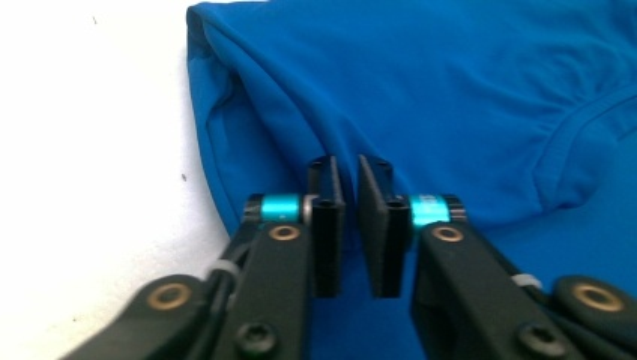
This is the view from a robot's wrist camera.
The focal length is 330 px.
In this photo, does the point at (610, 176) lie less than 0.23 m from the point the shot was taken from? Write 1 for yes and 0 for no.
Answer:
1
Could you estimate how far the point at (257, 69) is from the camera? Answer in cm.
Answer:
11.0 cm
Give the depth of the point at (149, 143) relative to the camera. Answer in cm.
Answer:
11.9 cm
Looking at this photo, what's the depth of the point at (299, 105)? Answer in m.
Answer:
0.109 m
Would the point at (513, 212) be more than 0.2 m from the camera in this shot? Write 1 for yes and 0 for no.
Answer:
0
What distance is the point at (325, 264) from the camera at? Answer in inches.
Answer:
3.2 in
